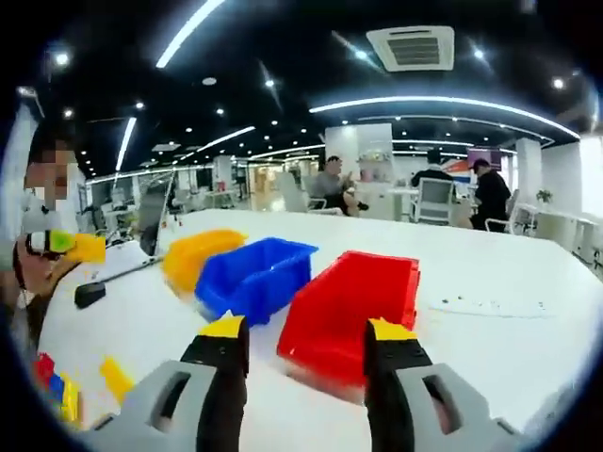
Camera-wise, the point at (443, 198) or the point at (220, 212), which is closer? The point at (220, 212) sits closer.
the depth at the point at (381, 148)? A rough figure will do. 11 feet or so.
Camera-to-point at (201, 166) range? A rough figure will do. 16 feet.
depth of the point at (329, 198)
A rough figure will do. Maybe 9 feet.
How far back from the lens is the point at (224, 104)? A rough figure will do. Depth: 10 feet.
is the point at (443, 248) closer than 1.1 feet to the camera no
How far is the point at (443, 198) located from the point at (220, 212)? A rough figure will do. Close to 8 feet.
